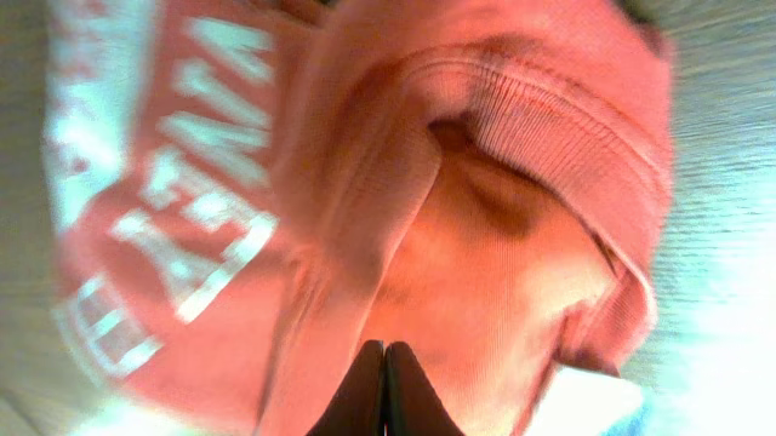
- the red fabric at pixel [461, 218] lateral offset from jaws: 2.7 cm right
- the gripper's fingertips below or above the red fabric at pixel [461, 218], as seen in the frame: below
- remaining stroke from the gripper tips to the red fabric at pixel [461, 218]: 5.5 cm
